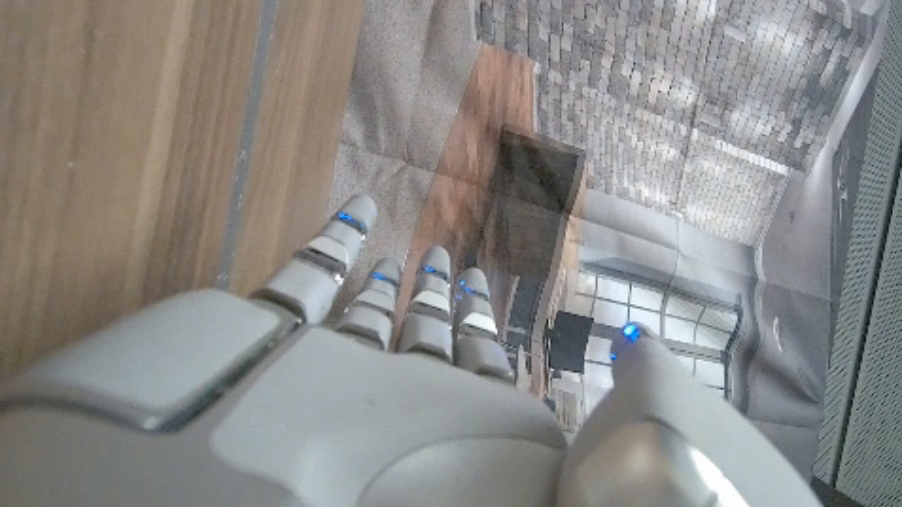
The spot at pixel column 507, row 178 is twenty-one centimetres above the work surface.
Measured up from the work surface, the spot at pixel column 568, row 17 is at twenty-five centimetres.
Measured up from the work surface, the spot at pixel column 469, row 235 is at seventeen centimetres.
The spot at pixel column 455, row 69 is eleven centimetres above the work surface.
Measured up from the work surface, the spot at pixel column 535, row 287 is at twenty-eight centimetres.
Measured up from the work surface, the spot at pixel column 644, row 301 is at forty-five centimetres.
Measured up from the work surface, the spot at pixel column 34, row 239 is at zero centimetres.
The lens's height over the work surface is nine centimetres.
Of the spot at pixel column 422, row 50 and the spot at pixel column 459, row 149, the spot at pixel column 459, row 149 is higher.
